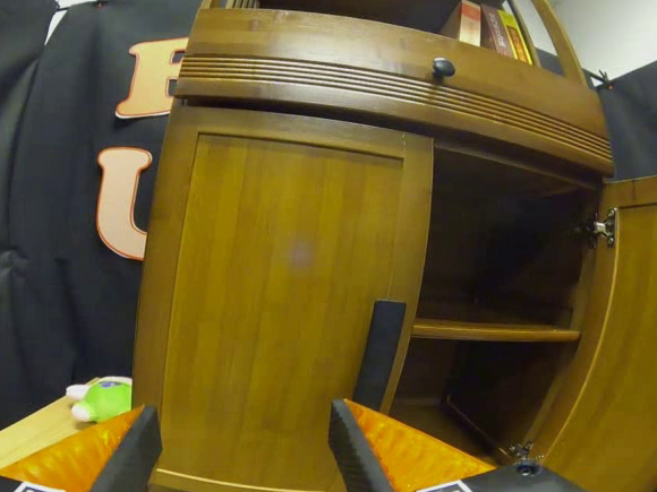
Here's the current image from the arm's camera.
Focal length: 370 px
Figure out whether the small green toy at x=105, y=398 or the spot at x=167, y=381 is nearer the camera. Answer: spot at x=167, y=381
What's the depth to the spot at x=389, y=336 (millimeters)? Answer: 339
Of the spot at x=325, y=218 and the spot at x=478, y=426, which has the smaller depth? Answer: spot at x=325, y=218
